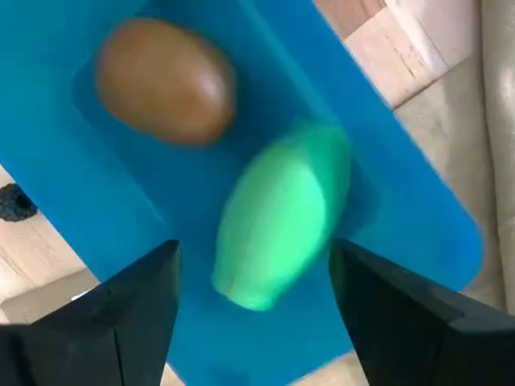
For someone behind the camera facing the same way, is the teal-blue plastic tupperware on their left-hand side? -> Yes
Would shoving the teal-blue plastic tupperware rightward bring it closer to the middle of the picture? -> Yes
